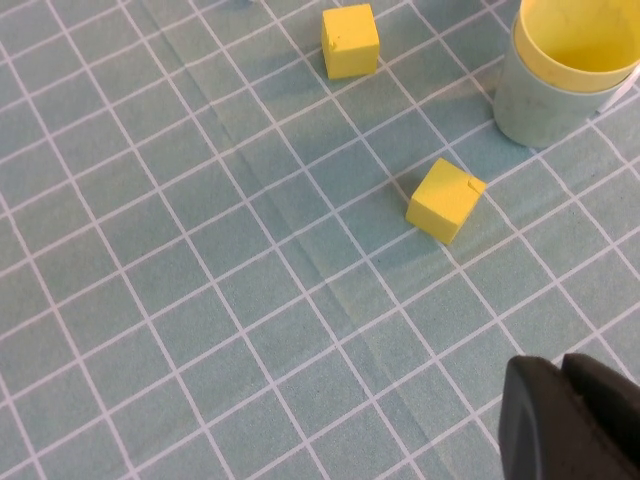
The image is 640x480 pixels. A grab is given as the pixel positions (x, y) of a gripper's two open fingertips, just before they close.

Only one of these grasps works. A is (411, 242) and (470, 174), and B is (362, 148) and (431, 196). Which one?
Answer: A

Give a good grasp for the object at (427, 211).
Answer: [[404, 186], [479, 231]]

